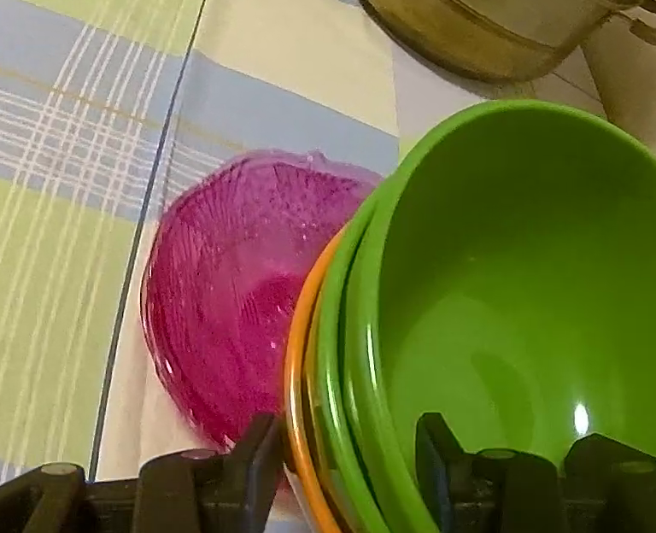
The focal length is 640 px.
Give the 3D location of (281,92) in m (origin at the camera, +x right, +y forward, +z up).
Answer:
(-0.035, 0.458, 0.128)

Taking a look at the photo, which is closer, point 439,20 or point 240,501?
point 240,501

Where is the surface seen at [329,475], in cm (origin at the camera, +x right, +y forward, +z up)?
(0.0, 12.9, -4.4)

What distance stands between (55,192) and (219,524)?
0.29 metres

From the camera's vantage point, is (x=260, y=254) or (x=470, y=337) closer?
(x=470, y=337)

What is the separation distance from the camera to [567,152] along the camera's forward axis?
18.4 cm

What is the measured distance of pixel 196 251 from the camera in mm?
322

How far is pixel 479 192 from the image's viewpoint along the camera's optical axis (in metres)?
0.19

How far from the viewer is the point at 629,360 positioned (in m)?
0.21

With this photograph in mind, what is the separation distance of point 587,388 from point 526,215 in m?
0.07

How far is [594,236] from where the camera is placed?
202 mm

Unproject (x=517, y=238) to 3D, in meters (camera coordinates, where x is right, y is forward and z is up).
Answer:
(0.063, 0.207, 0.009)

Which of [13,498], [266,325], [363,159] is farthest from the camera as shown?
[363,159]

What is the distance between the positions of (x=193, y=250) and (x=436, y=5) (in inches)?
13.06

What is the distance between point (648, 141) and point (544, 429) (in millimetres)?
544

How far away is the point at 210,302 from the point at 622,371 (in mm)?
204

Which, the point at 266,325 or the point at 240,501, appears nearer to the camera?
the point at 240,501

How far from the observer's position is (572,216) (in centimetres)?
20.1

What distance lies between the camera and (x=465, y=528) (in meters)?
0.10

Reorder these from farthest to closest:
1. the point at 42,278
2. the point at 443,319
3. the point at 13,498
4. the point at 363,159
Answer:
the point at 363,159 → the point at 42,278 → the point at 443,319 → the point at 13,498

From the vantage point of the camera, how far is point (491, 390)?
8.39 inches

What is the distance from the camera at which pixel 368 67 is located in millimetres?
522

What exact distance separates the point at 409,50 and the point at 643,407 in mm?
438
